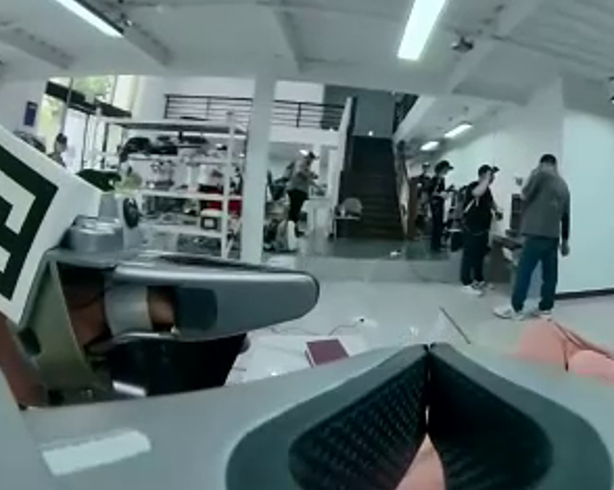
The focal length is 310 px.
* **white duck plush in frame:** 0
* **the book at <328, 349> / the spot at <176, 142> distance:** 3.4 m
